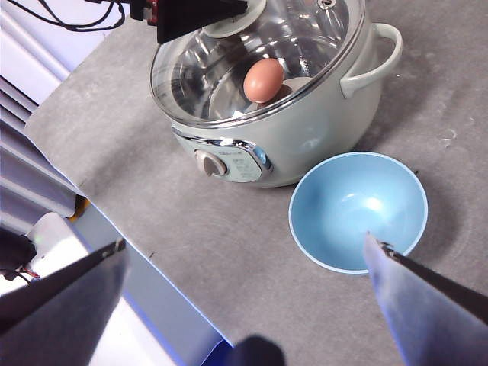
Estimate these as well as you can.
Based on the image, should the gripper go left or right to approach the brown egg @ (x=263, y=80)?
A) left B) right
=> B
In terms of horizontal position, is the lid to the right of the gripper?
A) No B) Yes
=> A
Would going 15 cm forward take the gripper's fingertips beyond the lid?
A) Yes B) No
=> B
